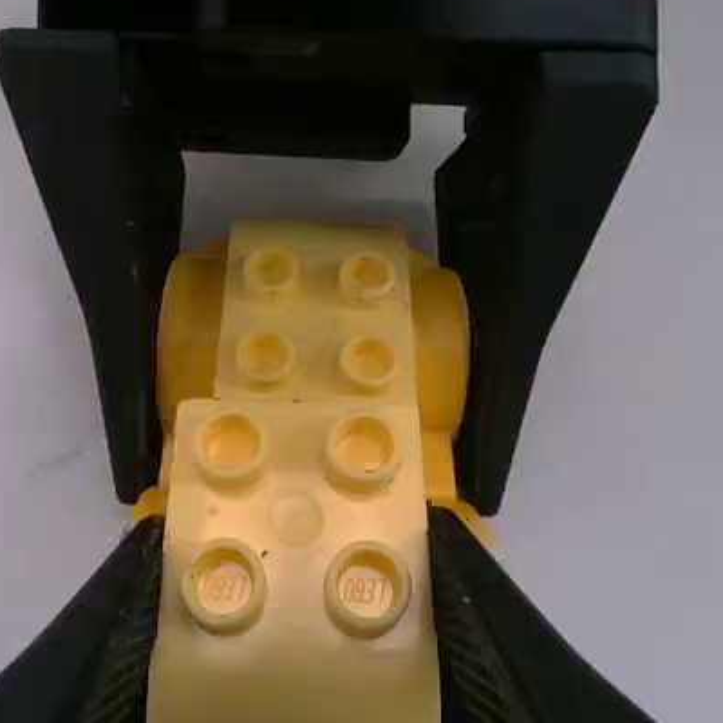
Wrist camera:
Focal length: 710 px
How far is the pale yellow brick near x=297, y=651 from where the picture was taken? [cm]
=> Approximately 7.7 centimetres
